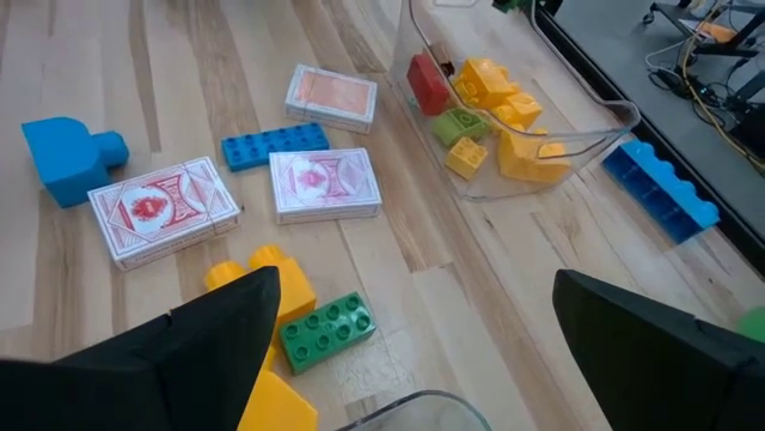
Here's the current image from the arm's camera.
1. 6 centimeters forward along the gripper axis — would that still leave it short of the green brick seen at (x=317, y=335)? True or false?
True
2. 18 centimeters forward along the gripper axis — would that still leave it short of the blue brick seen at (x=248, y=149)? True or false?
True
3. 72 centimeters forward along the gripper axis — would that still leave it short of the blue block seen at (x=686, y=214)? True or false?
False
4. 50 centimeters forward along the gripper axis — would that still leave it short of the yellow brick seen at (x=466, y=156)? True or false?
False
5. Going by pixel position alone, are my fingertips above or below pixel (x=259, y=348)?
Above
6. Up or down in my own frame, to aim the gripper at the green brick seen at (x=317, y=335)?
Down
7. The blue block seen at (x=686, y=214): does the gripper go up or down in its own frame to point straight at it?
Down
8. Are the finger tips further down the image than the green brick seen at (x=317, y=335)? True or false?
False
